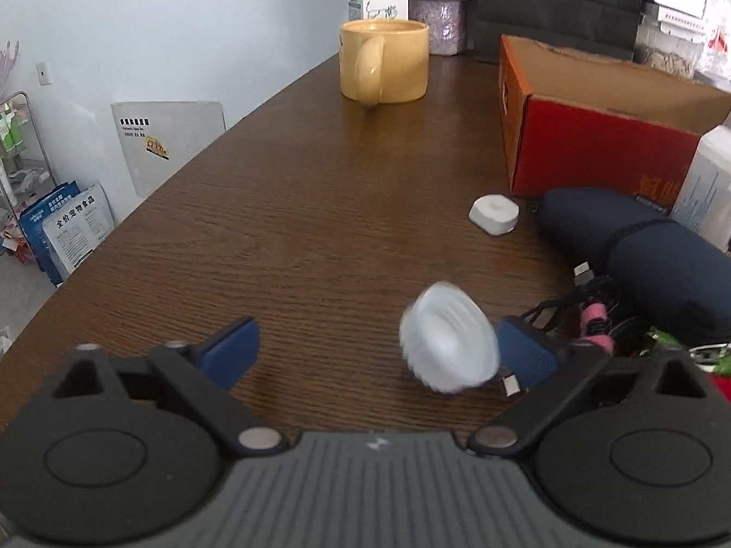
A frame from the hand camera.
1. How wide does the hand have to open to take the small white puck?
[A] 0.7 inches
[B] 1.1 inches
B
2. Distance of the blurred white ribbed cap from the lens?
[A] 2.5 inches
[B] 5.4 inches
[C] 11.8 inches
B
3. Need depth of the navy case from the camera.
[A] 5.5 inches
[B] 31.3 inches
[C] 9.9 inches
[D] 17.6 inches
A
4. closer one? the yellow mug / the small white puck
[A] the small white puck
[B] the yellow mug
A
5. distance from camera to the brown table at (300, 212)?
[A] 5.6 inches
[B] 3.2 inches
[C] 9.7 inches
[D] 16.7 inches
C
